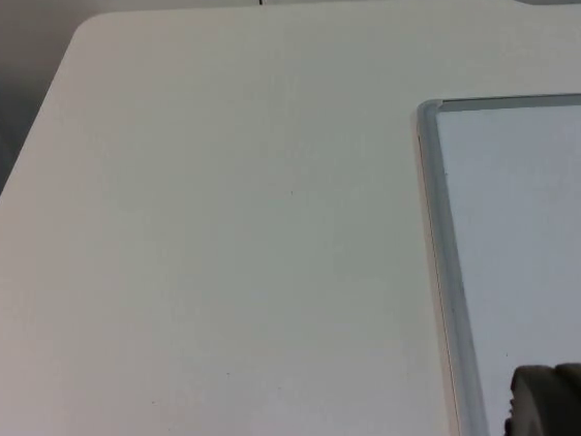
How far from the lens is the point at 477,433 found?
15.03 inches

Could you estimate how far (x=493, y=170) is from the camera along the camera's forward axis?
0.535 m

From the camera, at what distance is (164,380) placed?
42.0cm

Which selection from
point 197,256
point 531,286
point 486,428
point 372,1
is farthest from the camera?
point 372,1

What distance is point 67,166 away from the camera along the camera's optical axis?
0.573m

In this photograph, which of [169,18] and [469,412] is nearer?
[469,412]

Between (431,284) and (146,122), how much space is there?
31.6cm

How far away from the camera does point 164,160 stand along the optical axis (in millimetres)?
572

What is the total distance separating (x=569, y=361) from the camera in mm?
409

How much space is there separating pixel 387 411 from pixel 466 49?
41.4 centimetres

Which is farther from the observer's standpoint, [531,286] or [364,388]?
[531,286]

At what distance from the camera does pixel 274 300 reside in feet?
1.509

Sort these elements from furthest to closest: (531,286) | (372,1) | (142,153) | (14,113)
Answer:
(14,113) > (372,1) > (142,153) > (531,286)

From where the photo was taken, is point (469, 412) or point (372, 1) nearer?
point (469, 412)

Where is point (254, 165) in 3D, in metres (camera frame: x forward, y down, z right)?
(0.561, -0.046, -0.031)

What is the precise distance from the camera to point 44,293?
0.475 meters

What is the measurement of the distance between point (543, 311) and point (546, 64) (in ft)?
0.988

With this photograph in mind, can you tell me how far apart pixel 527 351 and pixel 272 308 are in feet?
0.577

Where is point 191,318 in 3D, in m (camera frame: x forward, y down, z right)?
(0.453, 0.072, -0.070)

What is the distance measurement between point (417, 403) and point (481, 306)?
0.296 ft

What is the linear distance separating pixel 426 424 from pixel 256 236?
196 millimetres

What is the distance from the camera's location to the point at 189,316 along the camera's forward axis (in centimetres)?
45.5

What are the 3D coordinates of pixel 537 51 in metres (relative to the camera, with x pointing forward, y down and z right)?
(0.648, -0.169, 0.250)
